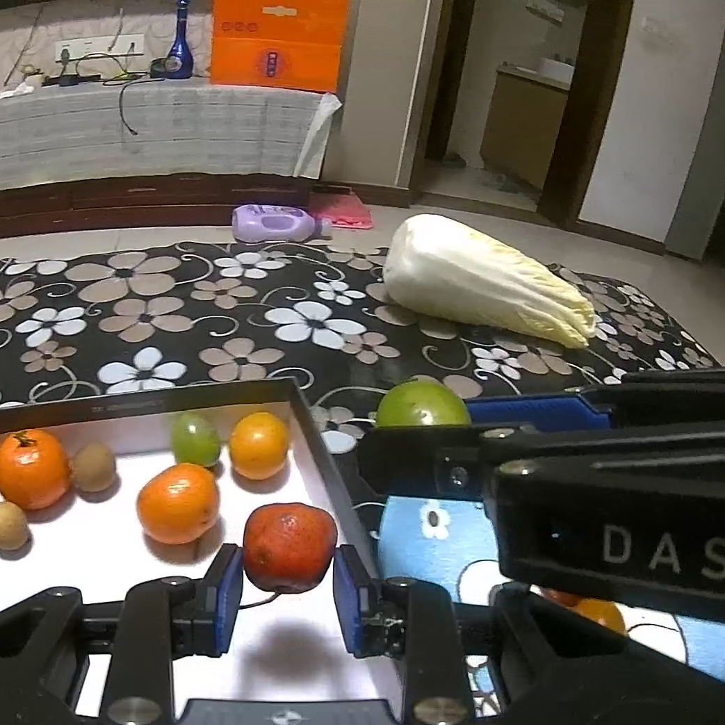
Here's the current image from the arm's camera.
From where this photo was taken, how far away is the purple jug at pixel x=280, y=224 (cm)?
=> 157.1 cm
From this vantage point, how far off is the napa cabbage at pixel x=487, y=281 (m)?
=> 0.393 m
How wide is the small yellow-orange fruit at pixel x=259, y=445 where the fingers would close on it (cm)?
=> 3.2 cm
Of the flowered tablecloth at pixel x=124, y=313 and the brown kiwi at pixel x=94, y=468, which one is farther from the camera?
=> the flowered tablecloth
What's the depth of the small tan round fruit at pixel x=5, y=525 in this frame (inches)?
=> 8.6 in
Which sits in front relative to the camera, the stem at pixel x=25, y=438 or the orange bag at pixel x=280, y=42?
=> the stem
